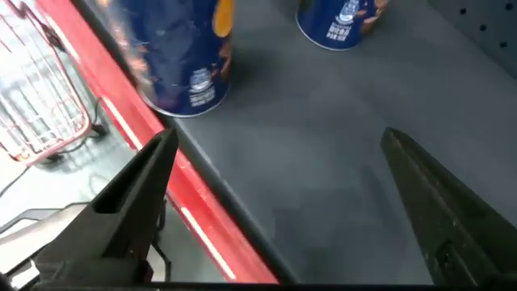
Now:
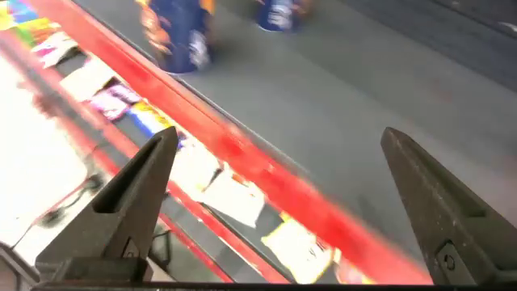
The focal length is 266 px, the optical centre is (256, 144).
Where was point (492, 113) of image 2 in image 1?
out of view
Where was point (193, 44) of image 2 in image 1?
[198, 86]
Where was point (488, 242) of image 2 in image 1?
on the gripper
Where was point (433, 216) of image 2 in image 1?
on the gripper
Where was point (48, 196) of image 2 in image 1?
[49, 140]
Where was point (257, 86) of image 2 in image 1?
[286, 146]
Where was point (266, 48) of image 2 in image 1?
[311, 77]
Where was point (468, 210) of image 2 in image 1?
on the gripper
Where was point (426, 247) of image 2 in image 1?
on the gripper
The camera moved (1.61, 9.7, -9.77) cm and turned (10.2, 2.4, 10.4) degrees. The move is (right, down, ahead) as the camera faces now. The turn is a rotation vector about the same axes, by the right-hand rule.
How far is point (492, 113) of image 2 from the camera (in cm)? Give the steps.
Match in image 1: out of view, so can't triangulate
Estimated depth ~ 31.9 cm
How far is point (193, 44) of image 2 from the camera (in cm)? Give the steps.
Match in image 1: (198, 86)
Lens distortion: small
With the camera's turn undone = (198, 86) rotated by (-10.2, -2.4, -10.4) degrees = (182, 146)
Disparity in y = 146 - 44 = 102 px
Pixels from centre = 146 - 144 = 2 px
Depth = (focal length * move down - pixels from centre * move ahead) / disparity = (266 * 9.7 - 2 * (-9.77)) / 102 = (2580.2 - (-19.54)) / 102 = 2599.74 / 102 = 25.5 cm
